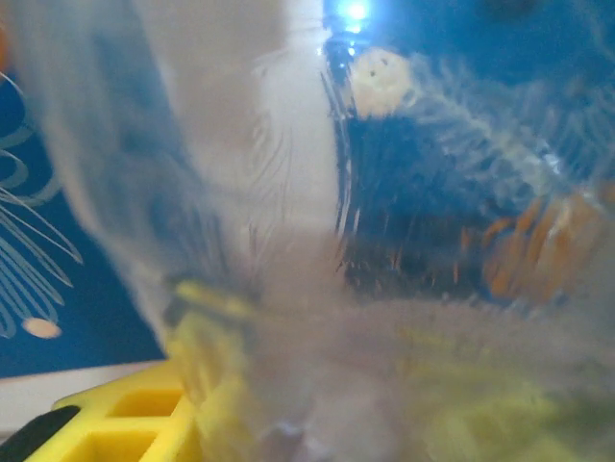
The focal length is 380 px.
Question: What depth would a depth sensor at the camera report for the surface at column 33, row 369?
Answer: Close to 47.2 cm.

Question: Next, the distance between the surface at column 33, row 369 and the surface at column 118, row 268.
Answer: Best guess: 23.7 cm.

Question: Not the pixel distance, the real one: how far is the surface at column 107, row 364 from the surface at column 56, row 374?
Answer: 7.4 cm or so.

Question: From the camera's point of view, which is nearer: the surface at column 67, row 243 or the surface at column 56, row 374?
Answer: The nearer one is the surface at column 67, row 243.

